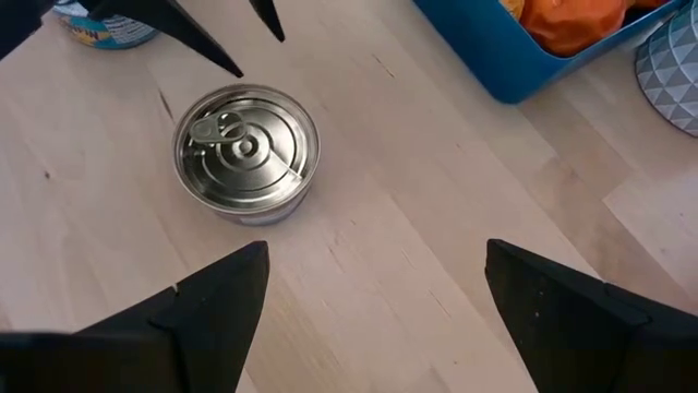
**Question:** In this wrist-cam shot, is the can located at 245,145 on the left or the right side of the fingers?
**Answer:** left

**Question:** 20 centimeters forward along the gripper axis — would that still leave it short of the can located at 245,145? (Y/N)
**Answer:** N

